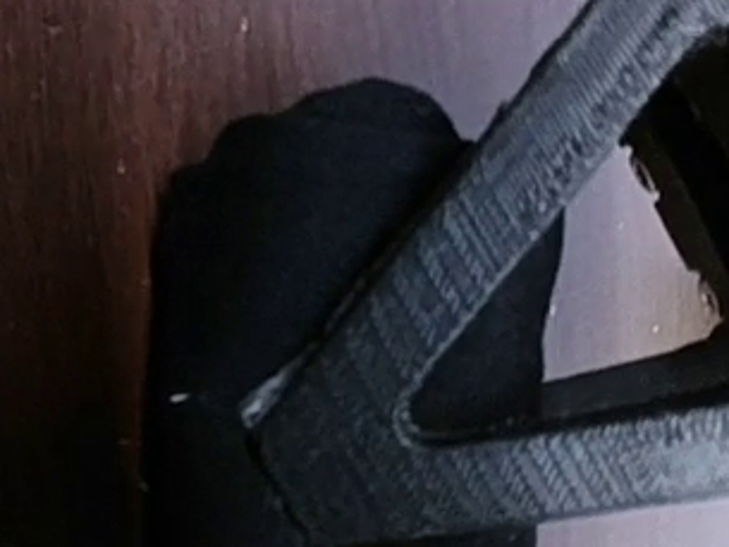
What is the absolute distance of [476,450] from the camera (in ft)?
0.259

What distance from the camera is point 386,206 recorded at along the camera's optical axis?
82mm

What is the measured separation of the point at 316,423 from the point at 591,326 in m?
0.153

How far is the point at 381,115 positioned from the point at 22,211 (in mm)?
41

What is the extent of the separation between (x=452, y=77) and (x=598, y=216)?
0.277 feet

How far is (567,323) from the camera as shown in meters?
0.206

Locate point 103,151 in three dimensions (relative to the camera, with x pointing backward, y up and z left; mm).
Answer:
(-94, 15, 31)

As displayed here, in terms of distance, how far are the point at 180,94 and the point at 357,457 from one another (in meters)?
0.053

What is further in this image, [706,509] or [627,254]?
[706,509]

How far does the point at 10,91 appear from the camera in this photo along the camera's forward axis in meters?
0.083

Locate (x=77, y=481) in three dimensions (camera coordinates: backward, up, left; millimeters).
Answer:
(-92, -25, 34)

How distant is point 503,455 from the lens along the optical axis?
0.078m

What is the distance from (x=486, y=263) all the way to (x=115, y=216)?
46mm

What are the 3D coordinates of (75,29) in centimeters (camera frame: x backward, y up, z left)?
(-9.0, 2.9, 3.4)

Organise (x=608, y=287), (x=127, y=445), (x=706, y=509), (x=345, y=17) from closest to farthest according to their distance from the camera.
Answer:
(x=127, y=445), (x=345, y=17), (x=608, y=287), (x=706, y=509)

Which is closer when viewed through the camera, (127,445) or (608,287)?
(127,445)

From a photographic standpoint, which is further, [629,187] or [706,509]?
[706,509]

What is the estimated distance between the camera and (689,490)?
2.93 inches

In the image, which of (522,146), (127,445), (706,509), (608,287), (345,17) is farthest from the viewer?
(706,509)

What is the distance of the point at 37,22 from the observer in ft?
0.280

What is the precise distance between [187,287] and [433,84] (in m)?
0.080

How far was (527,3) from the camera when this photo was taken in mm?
187

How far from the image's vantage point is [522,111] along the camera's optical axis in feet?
0.242
